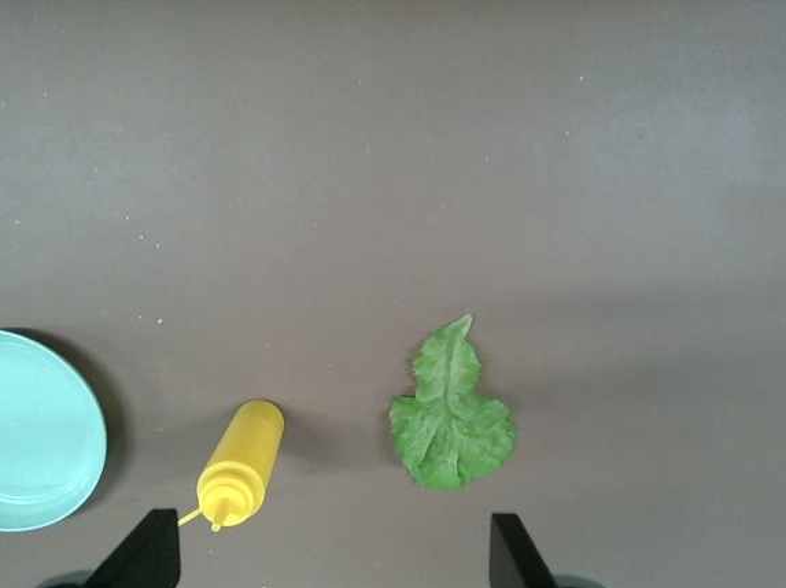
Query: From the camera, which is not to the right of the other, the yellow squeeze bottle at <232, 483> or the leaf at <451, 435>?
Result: The yellow squeeze bottle.
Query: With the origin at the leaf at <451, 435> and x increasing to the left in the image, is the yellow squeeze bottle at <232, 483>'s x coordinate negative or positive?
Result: Positive.
